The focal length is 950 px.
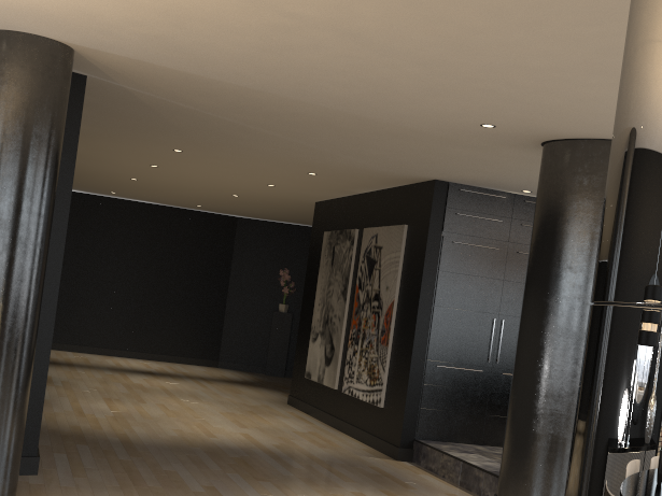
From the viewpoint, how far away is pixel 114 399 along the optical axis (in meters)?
10.7

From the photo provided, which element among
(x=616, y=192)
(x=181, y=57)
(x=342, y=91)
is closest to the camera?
(x=616, y=192)

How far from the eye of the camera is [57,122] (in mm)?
5632

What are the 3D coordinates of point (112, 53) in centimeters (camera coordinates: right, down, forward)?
(-131, -117, 572)

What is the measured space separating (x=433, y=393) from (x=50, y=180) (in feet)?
15.8

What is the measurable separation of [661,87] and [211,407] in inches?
394

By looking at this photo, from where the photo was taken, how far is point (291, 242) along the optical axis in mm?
17032

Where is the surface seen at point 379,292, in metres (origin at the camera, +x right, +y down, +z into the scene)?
(0.51, 0.47, 10.07)

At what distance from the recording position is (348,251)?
11.2m

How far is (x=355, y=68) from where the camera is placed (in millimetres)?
5367

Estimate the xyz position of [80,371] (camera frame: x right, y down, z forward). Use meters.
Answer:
(-3.52, 1.73, 13.10)

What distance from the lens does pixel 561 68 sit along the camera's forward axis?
487cm

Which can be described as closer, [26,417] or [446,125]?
[26,417]

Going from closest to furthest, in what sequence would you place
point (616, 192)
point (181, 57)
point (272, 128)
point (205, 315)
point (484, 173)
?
1. point (616, 192)
2. point (181, 57)
3. point (272, 128)
4. point (484, 173)
5. point (205, 315)

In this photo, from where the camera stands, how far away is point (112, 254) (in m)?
16.3

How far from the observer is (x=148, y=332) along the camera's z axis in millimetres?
16453

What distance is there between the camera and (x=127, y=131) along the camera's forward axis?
8.73 m

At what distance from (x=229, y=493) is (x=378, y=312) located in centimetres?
380

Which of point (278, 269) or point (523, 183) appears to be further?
point (278, 269)

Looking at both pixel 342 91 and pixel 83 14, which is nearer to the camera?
pixel 83 14

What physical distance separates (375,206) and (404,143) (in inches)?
123

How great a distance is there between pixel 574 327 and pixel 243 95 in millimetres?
2704

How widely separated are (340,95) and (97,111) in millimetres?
2642
